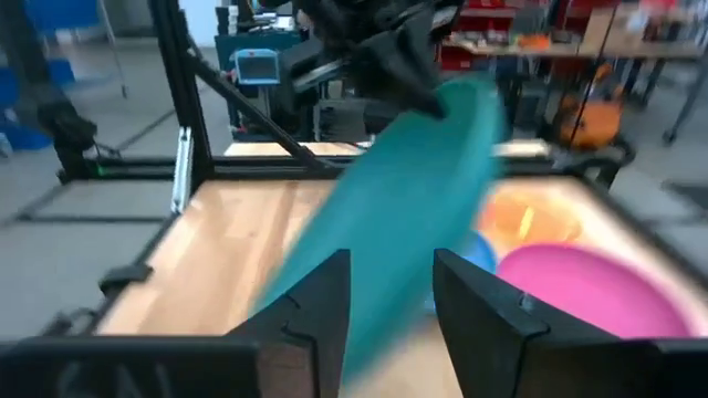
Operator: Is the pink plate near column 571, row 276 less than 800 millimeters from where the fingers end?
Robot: Yes
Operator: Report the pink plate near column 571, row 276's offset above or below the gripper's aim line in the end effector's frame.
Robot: Down by 194 millimeters
